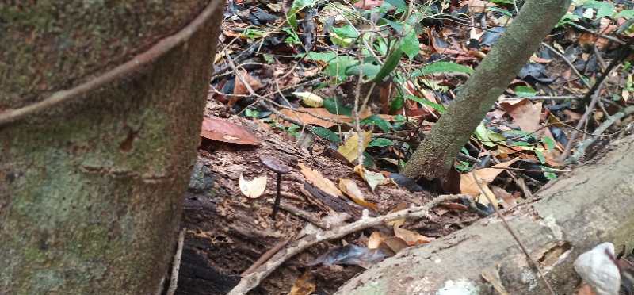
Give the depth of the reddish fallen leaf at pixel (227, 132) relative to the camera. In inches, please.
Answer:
39.5
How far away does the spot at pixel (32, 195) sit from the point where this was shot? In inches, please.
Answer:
28.7
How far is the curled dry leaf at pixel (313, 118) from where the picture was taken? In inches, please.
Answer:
51.8
